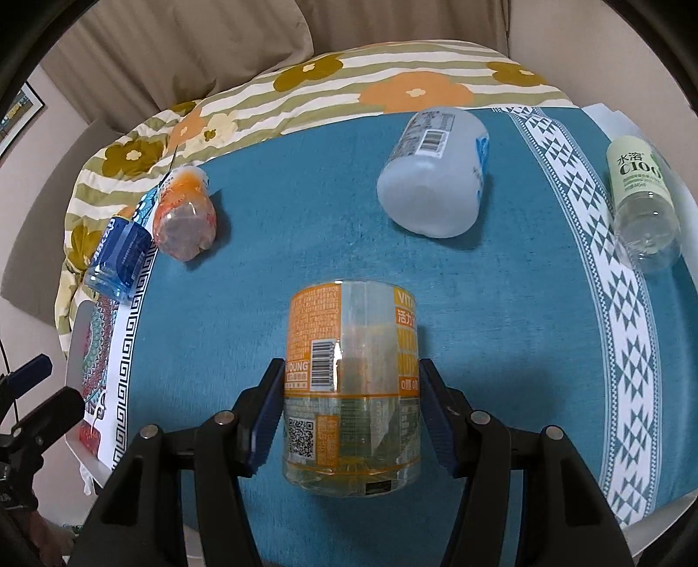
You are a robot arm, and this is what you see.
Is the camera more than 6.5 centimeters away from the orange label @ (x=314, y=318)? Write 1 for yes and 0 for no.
1
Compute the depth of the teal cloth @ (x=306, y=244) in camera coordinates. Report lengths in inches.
The teal cloth @ (x=306, y=244) sits about 7.4 inches away.
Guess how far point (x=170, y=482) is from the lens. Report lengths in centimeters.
4.9 centimeters, roughly.
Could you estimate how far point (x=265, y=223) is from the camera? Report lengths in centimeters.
Depth: 20.8 centimeters.
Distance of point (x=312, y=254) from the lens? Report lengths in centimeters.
Somewhere near 18.4 centimeters.
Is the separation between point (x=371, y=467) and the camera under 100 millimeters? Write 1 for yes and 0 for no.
1
